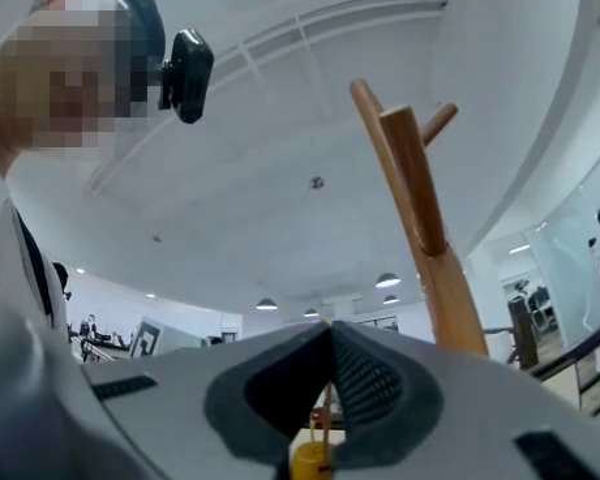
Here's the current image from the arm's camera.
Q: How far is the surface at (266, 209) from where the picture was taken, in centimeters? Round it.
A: 369 centimeters
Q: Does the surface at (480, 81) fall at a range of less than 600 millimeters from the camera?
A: nope
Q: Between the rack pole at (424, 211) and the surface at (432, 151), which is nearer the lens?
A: the rack pole at (424, 211)
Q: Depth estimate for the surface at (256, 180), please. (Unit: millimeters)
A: 3058 millimeters
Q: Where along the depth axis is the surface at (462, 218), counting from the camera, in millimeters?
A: 2170 millimeters
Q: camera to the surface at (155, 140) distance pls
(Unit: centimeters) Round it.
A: 228 centimeters
